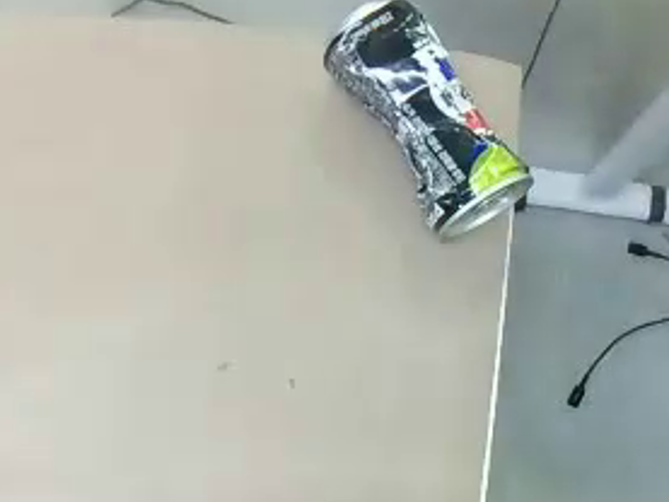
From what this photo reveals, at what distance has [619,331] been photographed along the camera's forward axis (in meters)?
1.291

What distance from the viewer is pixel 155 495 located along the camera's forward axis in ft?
1.311

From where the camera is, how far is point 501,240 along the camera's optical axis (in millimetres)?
426

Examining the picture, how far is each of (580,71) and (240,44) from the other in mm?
1090

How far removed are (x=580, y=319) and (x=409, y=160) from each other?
964 millimetres

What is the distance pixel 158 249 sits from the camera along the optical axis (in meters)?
0.435

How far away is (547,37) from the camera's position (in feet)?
4.756

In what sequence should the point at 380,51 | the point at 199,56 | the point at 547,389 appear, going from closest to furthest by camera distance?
1. the point at 380,51
2. the point at 199,56
3. the point at 547,389

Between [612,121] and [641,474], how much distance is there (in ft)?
1.901

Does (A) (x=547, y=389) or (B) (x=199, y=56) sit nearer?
(B) (x=199, y=56)

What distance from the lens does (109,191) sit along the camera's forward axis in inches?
17.53

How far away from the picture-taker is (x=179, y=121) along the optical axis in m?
0.454

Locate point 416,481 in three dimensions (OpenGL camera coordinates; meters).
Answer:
(0.038, -0.107, -0.394)

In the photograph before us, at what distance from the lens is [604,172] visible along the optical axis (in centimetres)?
127.6

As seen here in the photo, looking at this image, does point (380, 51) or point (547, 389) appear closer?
point (380, 51)

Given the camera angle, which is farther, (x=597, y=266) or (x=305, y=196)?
(x=597, y=266)

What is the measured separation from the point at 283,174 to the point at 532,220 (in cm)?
96.9

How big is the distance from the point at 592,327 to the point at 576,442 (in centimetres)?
18.1

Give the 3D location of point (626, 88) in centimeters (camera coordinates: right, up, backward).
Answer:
(49.2, 28.8, -141.6)

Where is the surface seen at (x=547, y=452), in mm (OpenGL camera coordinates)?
(317, -296, -1245)

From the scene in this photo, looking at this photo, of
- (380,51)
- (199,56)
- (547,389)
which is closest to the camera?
(380,51)

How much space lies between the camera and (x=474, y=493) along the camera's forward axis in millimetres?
391

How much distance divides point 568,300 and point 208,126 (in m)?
0.968
